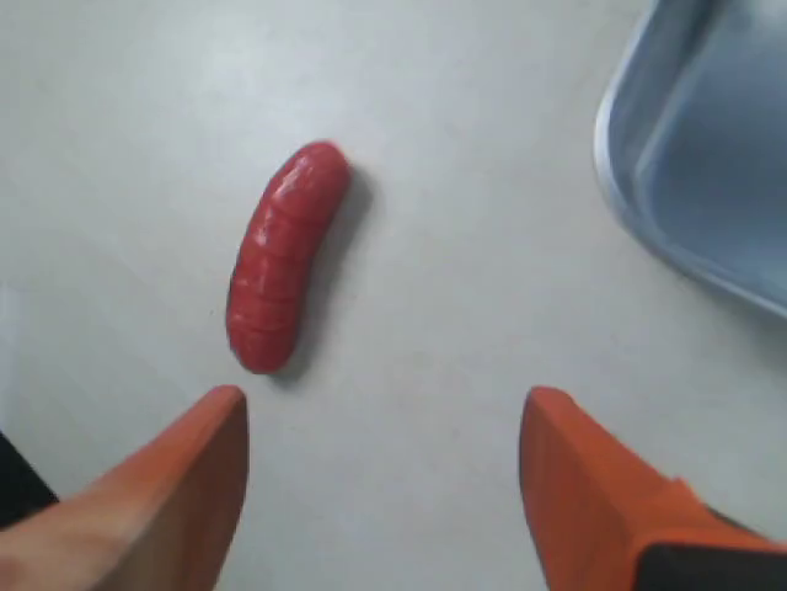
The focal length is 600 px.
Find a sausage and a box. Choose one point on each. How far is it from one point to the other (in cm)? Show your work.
Sausage: pixel (285, 256), depth ~ 22.9 cm
Box: pixel (706, 148), depth ~ 21.2 cm
Offset in the image plane ~ 15.5 cm
Depth offset = 22.9 - 21.2 = 1.7 cm
Distance = sqrt(offset in the image plane**2 + depth offset**2) = sqrt(15.5**2 + 1.7**2) = 15.6 cm
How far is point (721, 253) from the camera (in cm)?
20.6
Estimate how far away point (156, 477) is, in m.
0.082
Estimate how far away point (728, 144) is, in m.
0.210
